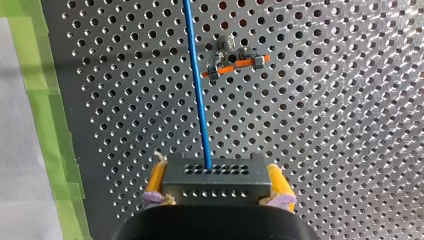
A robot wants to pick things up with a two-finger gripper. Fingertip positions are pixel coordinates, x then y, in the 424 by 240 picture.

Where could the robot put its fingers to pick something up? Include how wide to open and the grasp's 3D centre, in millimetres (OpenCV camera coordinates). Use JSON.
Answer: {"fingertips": [[228, 40], [237, 82]], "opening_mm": 30, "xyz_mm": [14, -46, 210]}

